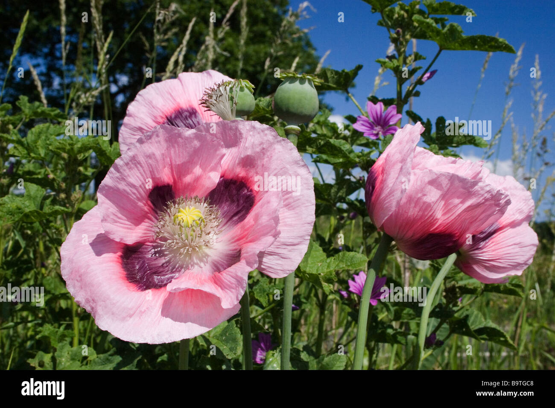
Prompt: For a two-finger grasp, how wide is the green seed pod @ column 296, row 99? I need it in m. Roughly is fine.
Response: Approx. 0.02 meters.

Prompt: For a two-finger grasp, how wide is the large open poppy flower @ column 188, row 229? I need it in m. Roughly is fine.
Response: Approx. 0.12 meters.

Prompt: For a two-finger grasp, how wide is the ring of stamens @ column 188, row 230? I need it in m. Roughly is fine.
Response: Approx. 0.03 meters.

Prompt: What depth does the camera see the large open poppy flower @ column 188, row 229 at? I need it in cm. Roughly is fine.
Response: Approx. 32 centimeters.

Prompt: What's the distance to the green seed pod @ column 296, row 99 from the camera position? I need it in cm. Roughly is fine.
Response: Approx. 32 centimeters.

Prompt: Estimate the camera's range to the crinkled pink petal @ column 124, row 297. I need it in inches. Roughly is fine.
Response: Approx. 12 inches.

